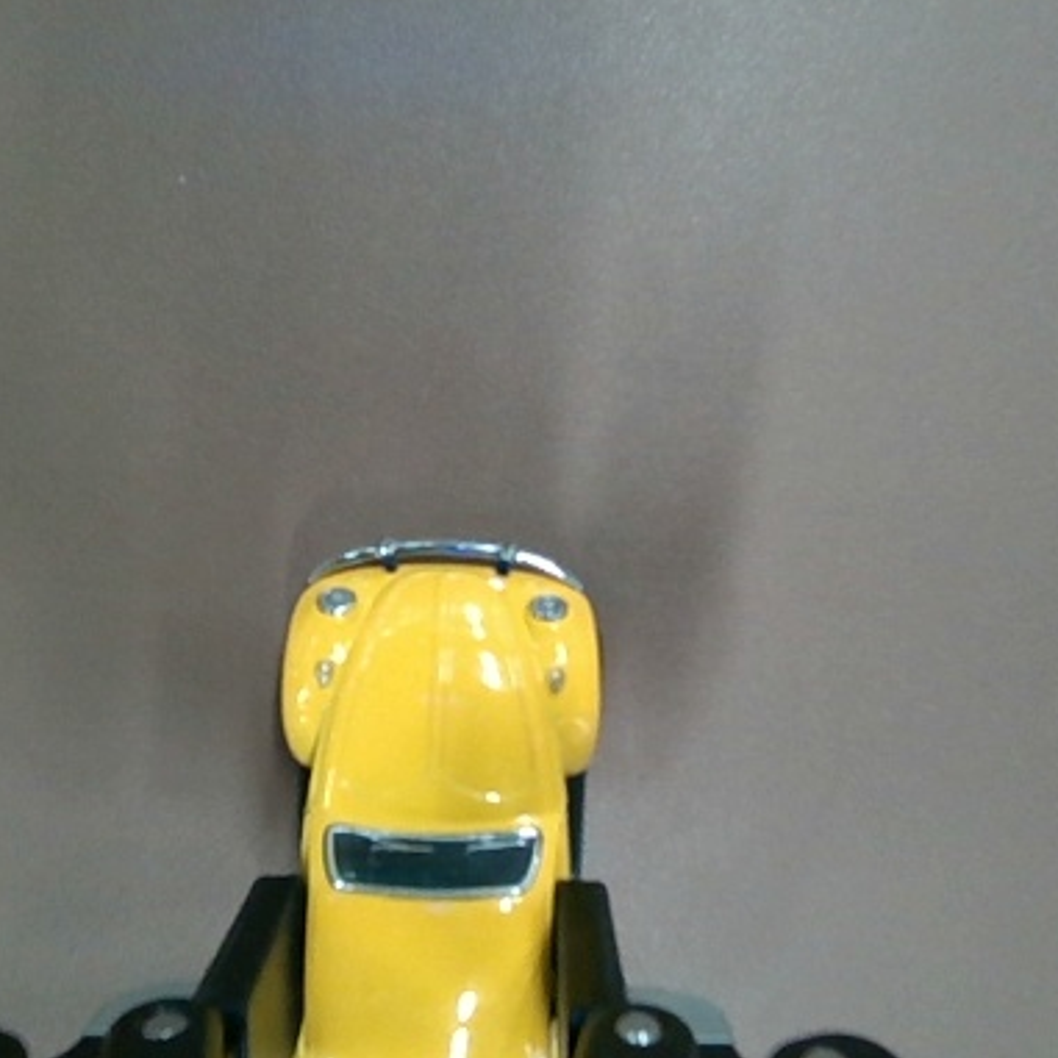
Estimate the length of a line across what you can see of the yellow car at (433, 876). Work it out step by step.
Real span ≈ 3.5 cm
Edges: (306, 876), (567, 876)
Span in the image = 567 − 306 = 261 px
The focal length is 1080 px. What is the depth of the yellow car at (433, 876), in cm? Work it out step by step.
Depth = focal length × real span / span in the image = 1080 × 3.5 / 261 = 14.5 cm
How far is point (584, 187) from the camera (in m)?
0.16
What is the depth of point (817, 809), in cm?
17.7
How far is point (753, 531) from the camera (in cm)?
17.1
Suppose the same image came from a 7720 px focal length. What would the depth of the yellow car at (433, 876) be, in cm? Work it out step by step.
Depth = focal length × real span / span in the image = 7720 × 3.5 / 261 = 103.5 cm
